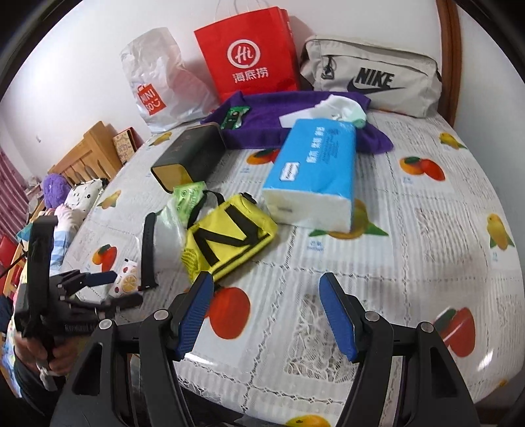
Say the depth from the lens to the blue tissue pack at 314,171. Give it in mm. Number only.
187

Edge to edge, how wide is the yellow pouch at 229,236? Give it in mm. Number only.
100

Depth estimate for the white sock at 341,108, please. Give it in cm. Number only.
30.0

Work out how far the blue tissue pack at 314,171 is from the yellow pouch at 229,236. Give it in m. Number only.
0.110

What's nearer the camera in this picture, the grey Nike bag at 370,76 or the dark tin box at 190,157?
dark tin box

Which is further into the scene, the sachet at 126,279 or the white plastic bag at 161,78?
white plastic bag

